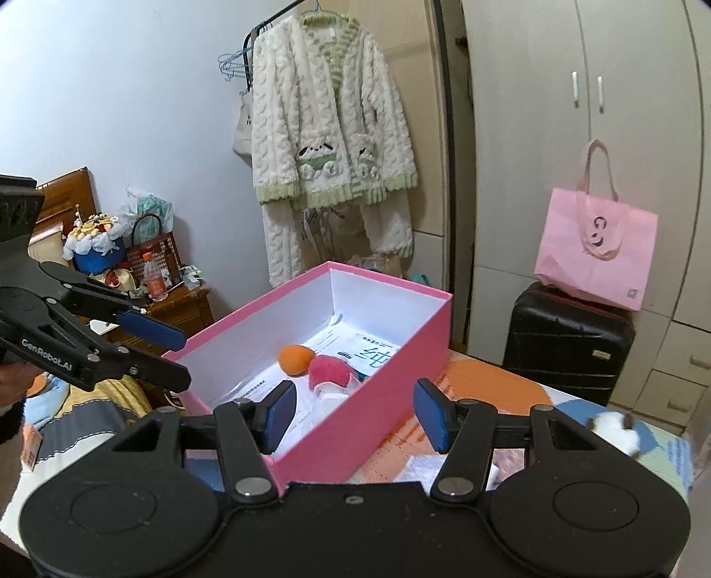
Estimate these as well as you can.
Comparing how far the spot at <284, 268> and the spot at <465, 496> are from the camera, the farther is the spot at <284, 268>.
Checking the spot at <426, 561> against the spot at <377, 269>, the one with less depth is the spot at <426, 561>.
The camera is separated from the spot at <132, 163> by 1099 mm.
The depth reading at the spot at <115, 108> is 965 mm.
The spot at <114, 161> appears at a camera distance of 1041 mm.
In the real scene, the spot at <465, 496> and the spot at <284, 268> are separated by 1059 mm, point to point.
